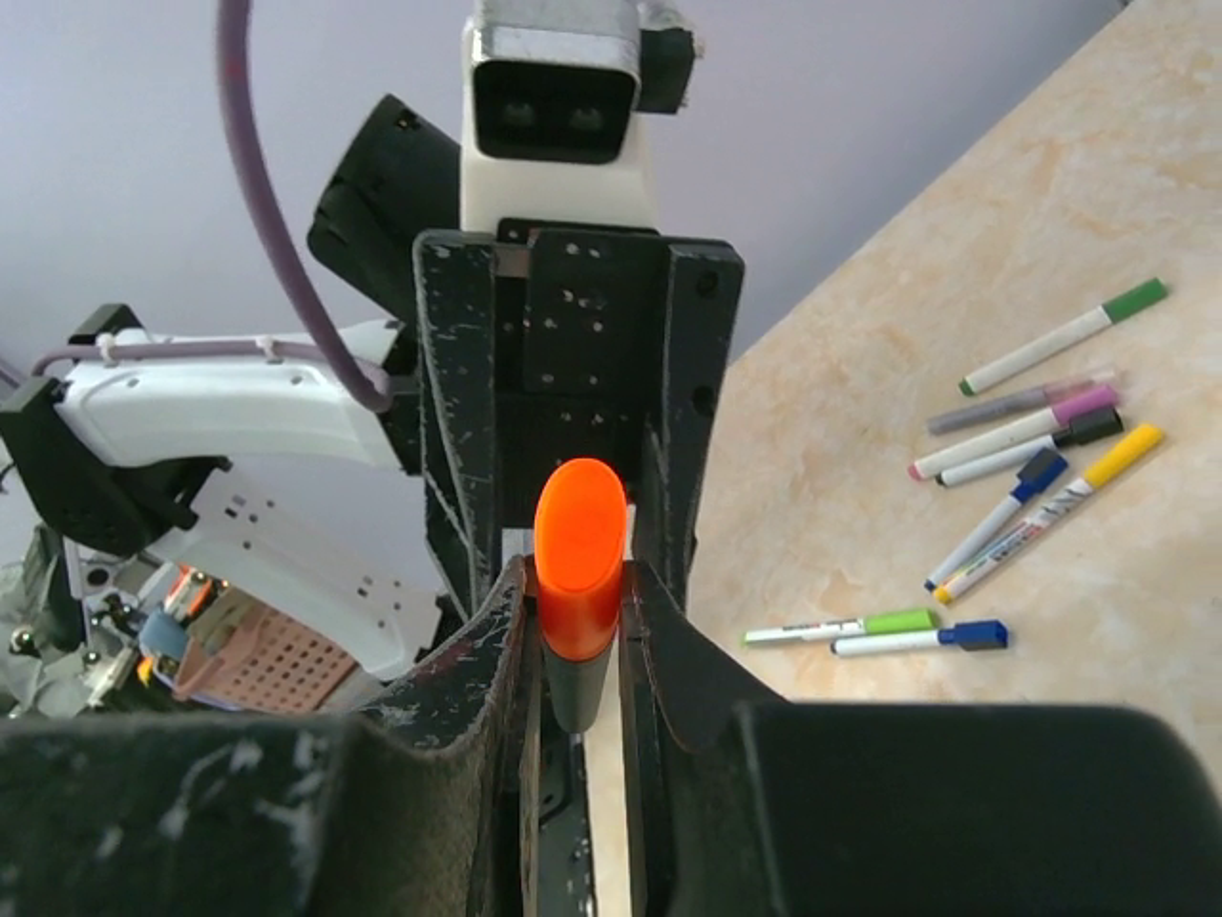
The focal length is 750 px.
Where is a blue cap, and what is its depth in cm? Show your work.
Location: (978, 635)
Opposite edges: (938, 639), (1006, 633)
Span in the image = sqrt((1006 - 938)^2 + (639 - 633)^2) = 68 px
Real span: about 3.4 cm
Depth = focal length * real span / span in the image = 750 * 3.4 / 68 = 37.5 cm
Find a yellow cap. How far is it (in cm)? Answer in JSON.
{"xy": [1148, 434], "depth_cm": 38.1}
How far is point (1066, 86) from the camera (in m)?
0.601
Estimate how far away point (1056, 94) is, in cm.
60.3
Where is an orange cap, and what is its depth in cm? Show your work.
Location: (583, 505)
Opposite edges: (581, 459), (581, 660)
Span in the image = 660 - 459 = 201 px
Real span: about 3.5 cm
Depth = focal length * real span / span in the image = 750 * 3.5 / 201 = 13.1 cm
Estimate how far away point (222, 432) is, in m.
0.389
